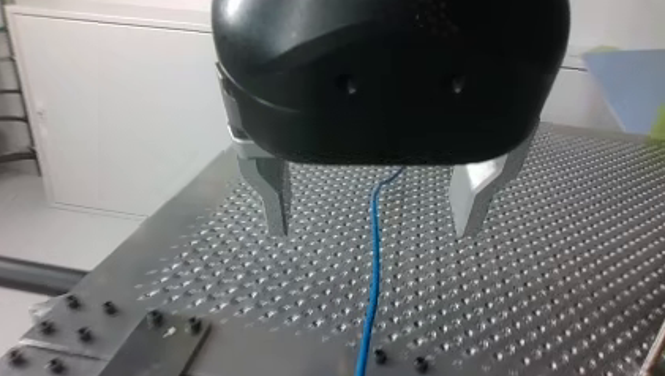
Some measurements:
Input: Range to the point at <348, 300>? Tell me briefly.
Output: It's roughly 40.5 centimetres from the lens.
Input: Does the point at <556, 198> appear deeper in the image than the point at <193, 51>? Return a boolean.
Output: false
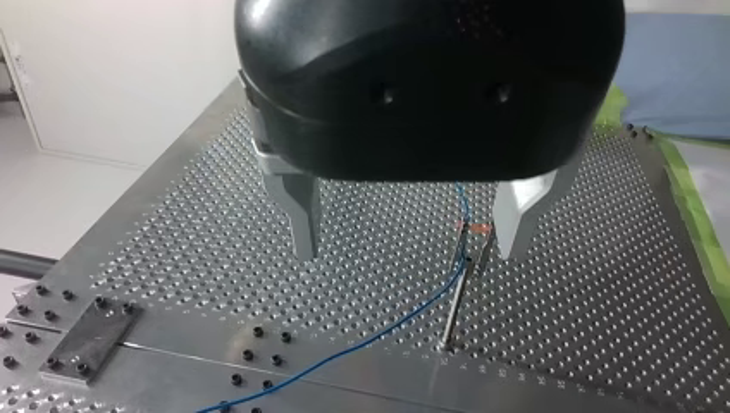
Input: Range to the point at <173, 324>? Tell me briefly.
Output: It's roughly 55.1 centimetres from the lens.
Input: Does the point at <340, 252> appear deeper in the image than the point at <171, 172>? Return a boolean.
Output: false
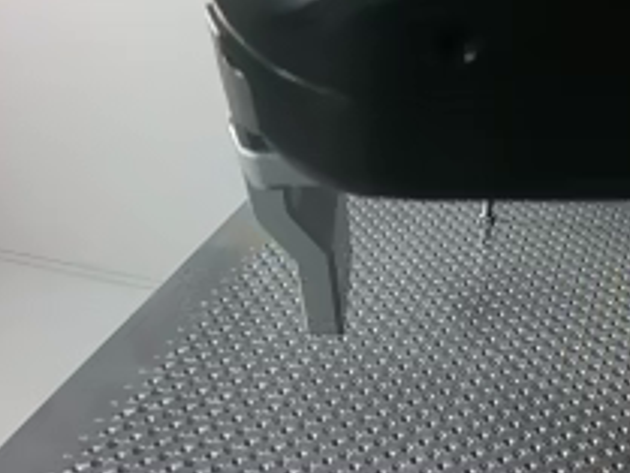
Input: Range to the point at <155, 242>? Tell me briefly.
Output: It's roughly 202.3 centimetres from the lens.
Input: Does the point at <46, 248> appear deeper in the image than the point at <492, 227>? Return a boolean.
Output: true
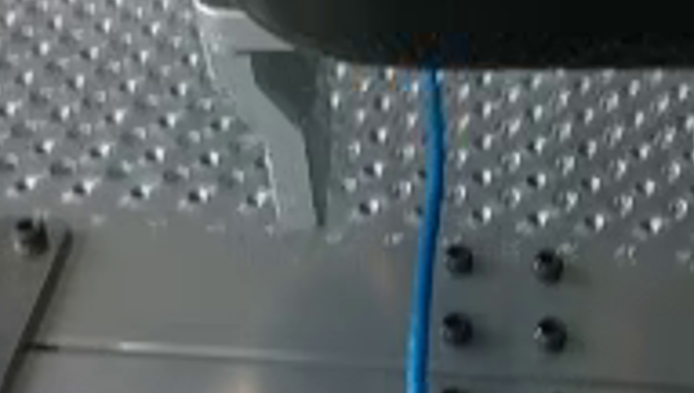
Input: Range to the point at <648, 132>? Tell me briefly.
Output: It's roughly 41.8 centimetres from the lens.
